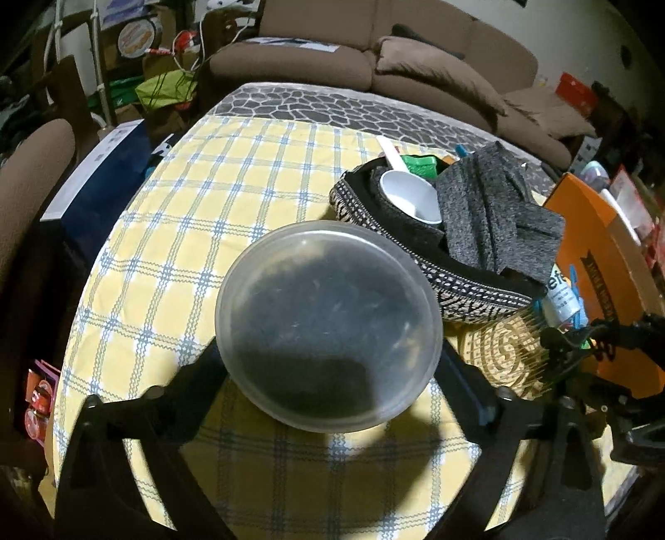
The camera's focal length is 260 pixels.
**Question:** The surface at x=398, y=261 — depth? I need it in centimetres. A rough figure will do.
**Answer:** 10 centimeters

**Question:** The surface at x=174, y=121 — depth? I need it in centimetres. A rough figure will do.
**Answer:** 85 centimeters

**Question:** The surface at x=344, y=392 — depth? I need it in centimetres. A rough figure will do.
**Answer:** 8 centimeters

**Question:** The surface at x=218, y=162 — depth? I need it in centimetres. A rough figure will do.
**Answer:** 22 centimeters

**Question:** The surface at x=385, y=65 — depth? I need it in centimetres. A rough figure will do.
**Answer:** 67 centimeters

**Question:** The surface at x=373, y=323 — depth? I need it in centimetres. A rough figure will do.
**Answer:** 9 centimeters

**Question:** distance from camera to the surface at x=116, y=300? I need it in centimetres. A rough figure will do.
**Answer:** 12 centimeters

**Question:** Give me the direct distance from the surface at x=373, y=323 to the surface at x=116, y=300. I need it in centimetres. A rough figure will do.
**Answer:** 16 centimeters

